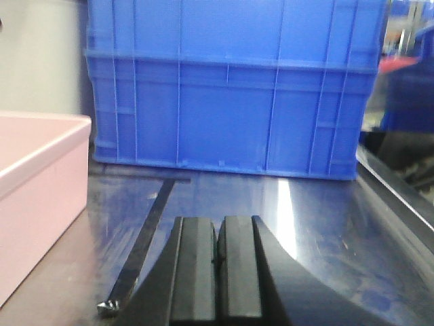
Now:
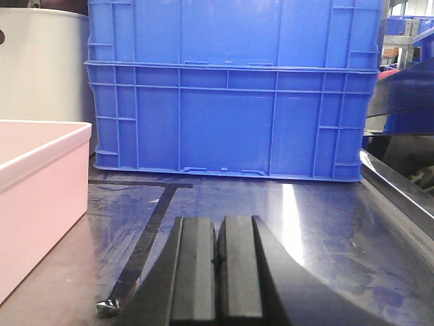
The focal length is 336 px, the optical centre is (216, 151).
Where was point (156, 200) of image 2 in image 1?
[155, 196]
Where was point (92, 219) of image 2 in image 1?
[92, 214]
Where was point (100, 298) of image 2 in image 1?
[100, 298]
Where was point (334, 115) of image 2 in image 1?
[332, 114]
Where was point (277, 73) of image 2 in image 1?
[276, 70]
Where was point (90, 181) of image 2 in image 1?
[89, 175]
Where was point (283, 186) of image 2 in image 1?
[279, 182]
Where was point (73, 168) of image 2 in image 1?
[73, 165]
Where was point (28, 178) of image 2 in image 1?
[30, 181]
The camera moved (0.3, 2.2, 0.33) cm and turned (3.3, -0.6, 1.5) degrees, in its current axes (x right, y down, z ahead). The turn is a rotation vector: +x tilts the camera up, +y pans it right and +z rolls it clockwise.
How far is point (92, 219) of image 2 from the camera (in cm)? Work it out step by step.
Same point in image 1: (92, 214)
Lens distortion: small
With the camera's turn undone = (92, 214) rotated by (-3.3, 0.6, -1.5) degrees = (96, 237)
Disparity in y = 237 - 219 = 18 px
Pixels from centre = 237 - 151 = 86 px
Depth = (focal length * move down - pixels from centre * move ahead) / disparity = (336 * 2.2 - 86 * 0.33) / 18 = (739.2 - 28.38) / 18 = 710.82 / 18 = 39.5 cm
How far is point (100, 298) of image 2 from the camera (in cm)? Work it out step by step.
Same point in image 1: (100, 298)
Lens distortion: small
With the camera's turn undone = (100, 298) rotated by (-3.3, 0.6, -1.5) degrees = (105, 324)
Disparity in y = 324 - 298 = 26 px
Pixels from centre = 324 - 151 = 173 px
Depth = (focal length * move down - pixels from centre * move ahead) / disparity = (336 * 2.2 - 173 * 0.33) / 26 = (739.2 - 57.09) / 26 = 682.11 / 26 = 26.2 cm
